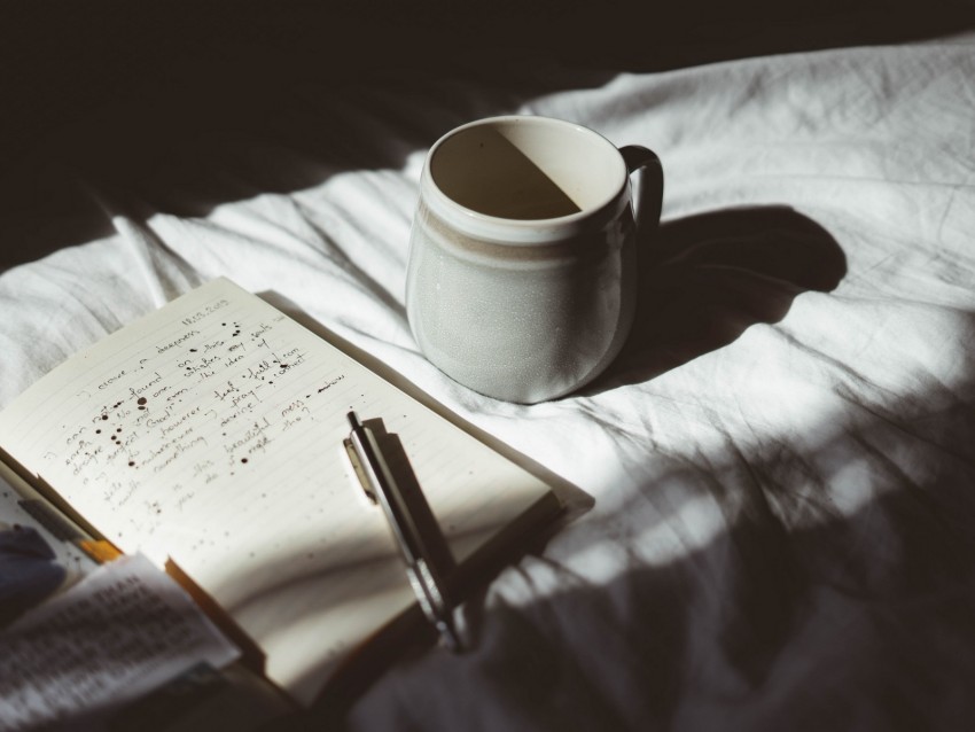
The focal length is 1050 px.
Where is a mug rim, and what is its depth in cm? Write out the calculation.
Pixel: (519, 225)
Edge pixels: (422, 195), (624, 191)
Span in pixels = √((624 - 422)² + (195 - 191)²) = 202 px
Physical span ≈ 7.6 cm
Distance from the camera = focal length · physical span / span in pixels = 1050 · 7.6 / 202 = 39.5 cm
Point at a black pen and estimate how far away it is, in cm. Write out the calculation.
Pixel: (402, 529)
Edge pixels: (349, 412), (457, 648)
Span in pixels = √((457 - 349)² + (648 - 412)²) = 260 px
Physical span ≈ 9.6 cm
Distance from the camera = focal length · physical span / span in pixels = 1050 · 9.6 / 260 = 38.8 cm
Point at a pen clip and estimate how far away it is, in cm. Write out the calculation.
Pixel: (359, 470)
Edge pixels: (345, 438), (374, 504)
Span in pixels = √((374 - 345)² + (504 - 438)²) = 72 px
Physical span ≈ 2.8 cm
Distance from the camera = focal length · physical span / span in pixels = 1050 · 2.8 / 72 = 40.8 cm
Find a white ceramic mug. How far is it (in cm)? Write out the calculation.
Pixel: (525, 254)
Edge pixels: (500, 398), (548, 118)
Span in pixels = √((548 - 500)² + (398 - 118)²) = 284 px
Physical span ≈ 11.7 cm
Distance from the camera = focal length · physical span / span in pixels = 1050 · 11.7 / 284 = 43.3 cm
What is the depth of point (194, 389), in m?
0.452
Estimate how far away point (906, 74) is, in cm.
57.6
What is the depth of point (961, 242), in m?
0.520
